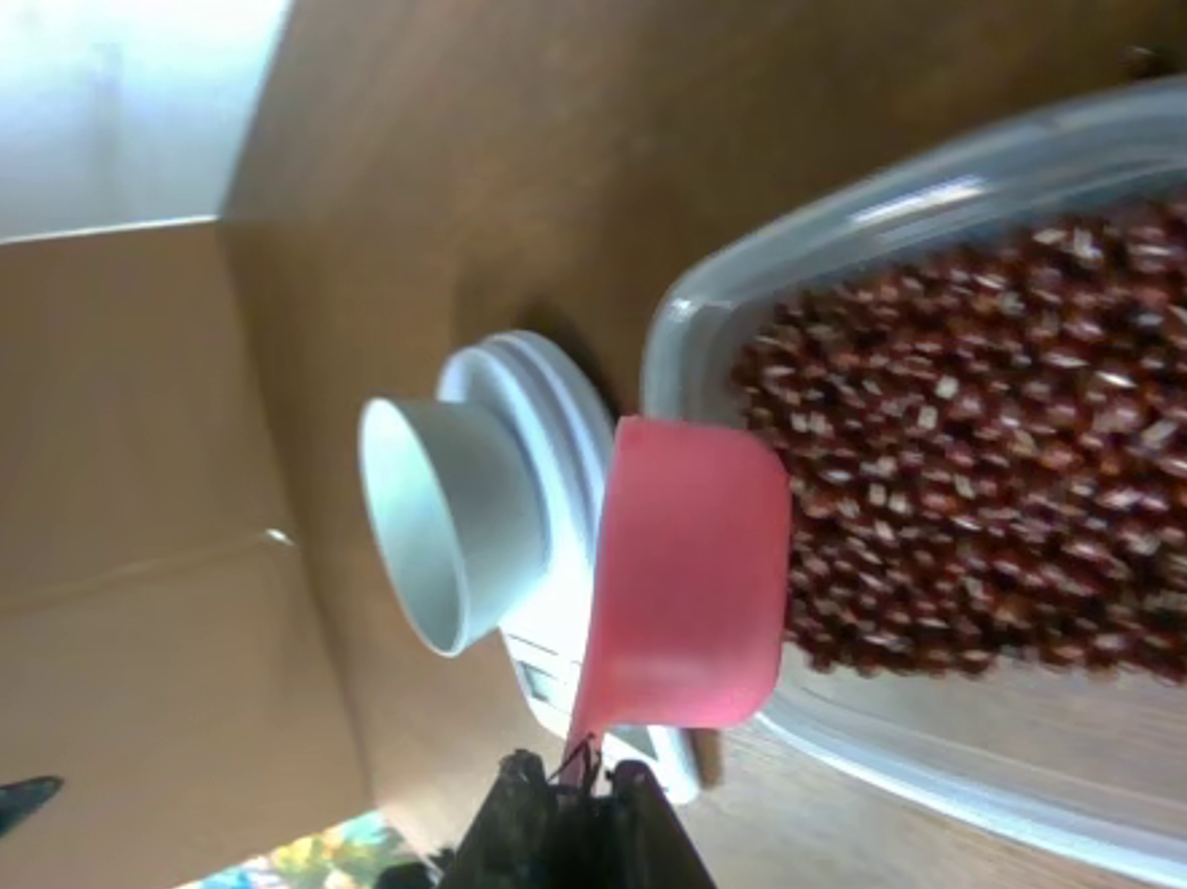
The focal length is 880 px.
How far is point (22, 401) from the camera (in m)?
1.022
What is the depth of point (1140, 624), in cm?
16.4
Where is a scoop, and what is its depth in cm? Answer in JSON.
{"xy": [683, 656], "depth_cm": 10.4}
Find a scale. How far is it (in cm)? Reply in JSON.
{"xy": [508, 374], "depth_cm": 37.8}
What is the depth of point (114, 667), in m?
1.064
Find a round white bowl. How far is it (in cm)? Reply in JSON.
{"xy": [449, 487], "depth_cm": 34.7}
